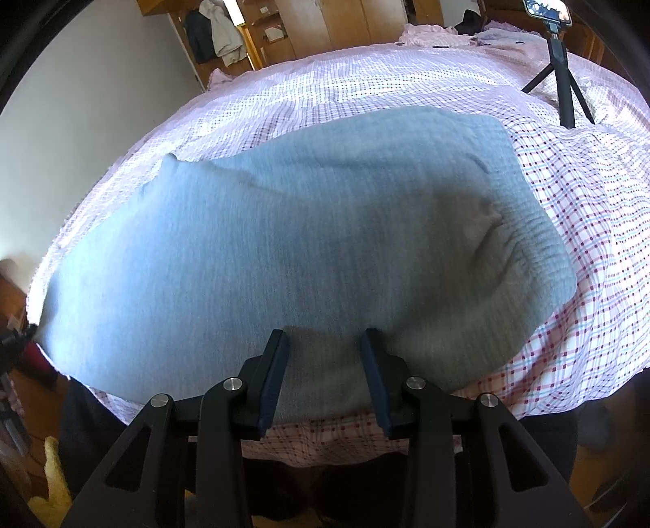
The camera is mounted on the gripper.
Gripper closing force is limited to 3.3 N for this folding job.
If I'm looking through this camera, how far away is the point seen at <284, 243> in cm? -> 12.6 cm
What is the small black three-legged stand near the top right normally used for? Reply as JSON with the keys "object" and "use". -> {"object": "tripod", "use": "holding a phone or camera steady"}
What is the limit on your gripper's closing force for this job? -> 3.3 N
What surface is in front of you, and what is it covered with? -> It looks like a bed covered with a checked sheet.
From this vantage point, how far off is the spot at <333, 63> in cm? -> 48.5 cm
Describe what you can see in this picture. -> Two black gripper jaws point towards a piece of light-blue knitted fabric spread on a checked cloth, with a phone on a small tripod and wooden cupboards behind.
